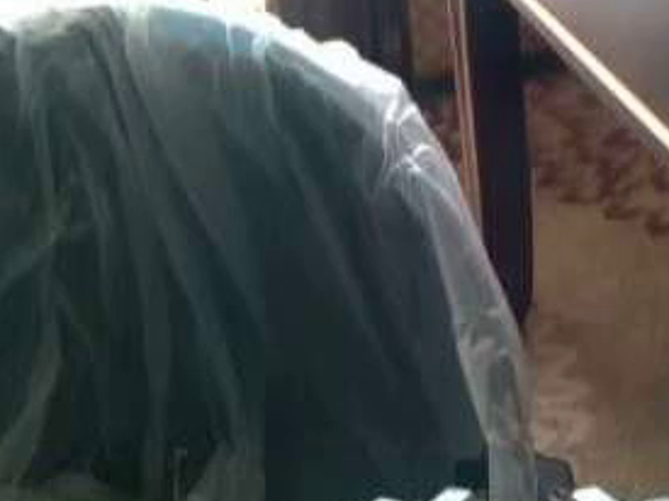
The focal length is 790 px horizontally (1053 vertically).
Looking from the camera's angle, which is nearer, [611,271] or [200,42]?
[200,42]

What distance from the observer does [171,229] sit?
0.236 m

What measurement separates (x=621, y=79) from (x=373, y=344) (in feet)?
0.748

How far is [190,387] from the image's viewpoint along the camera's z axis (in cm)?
24.5

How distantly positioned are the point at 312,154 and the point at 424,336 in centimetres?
4.9

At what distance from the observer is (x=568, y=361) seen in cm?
75.4

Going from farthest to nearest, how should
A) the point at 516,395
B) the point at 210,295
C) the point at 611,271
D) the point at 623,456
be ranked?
1. the point at 611,271
2. the point at 623,456
3. the point at 210,295
4. the point at 516,395

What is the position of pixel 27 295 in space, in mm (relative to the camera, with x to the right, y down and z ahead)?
(-84, 9, 238)

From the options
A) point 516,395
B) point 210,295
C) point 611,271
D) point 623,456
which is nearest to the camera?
point 516,395

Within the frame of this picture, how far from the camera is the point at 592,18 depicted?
41.6 centimetres

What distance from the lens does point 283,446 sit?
0.246 m

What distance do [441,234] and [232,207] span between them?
0.203 feet

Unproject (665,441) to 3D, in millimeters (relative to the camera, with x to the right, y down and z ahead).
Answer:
(286, 125, 656)

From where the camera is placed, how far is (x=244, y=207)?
232 millimetres

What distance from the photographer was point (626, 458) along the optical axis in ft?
2.129

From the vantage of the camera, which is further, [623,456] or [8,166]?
[623,456]

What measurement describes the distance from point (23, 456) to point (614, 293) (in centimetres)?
69.5

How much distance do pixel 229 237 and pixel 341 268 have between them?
0.109 feet

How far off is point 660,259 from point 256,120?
2.416ft

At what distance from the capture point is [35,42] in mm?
228

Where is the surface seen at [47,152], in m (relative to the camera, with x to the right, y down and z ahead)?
(-0.077, -0.020, 0.233)

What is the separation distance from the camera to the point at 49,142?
0.762ft

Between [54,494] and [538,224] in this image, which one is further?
[538,224]
